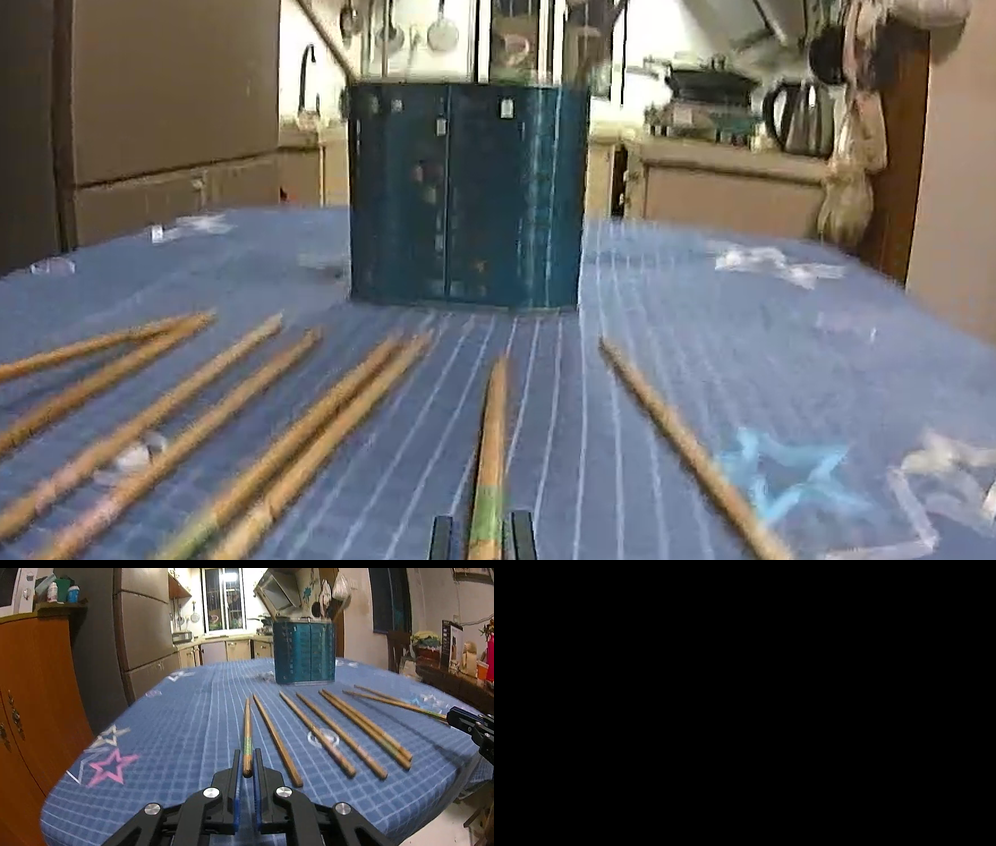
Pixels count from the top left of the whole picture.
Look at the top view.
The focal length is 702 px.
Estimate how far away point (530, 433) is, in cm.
26.9
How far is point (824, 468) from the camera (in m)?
0.240
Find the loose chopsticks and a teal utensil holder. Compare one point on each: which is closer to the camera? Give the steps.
Loose chopsticks: pixel (179, 450), depth ≈ 23.5 cm
Teal utensil holder: pixel (466, 192), depth ≈ 40.1 cm
Comparison: 23.5 < 40.1
Answer: loose chopsticks
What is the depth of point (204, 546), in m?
0.187
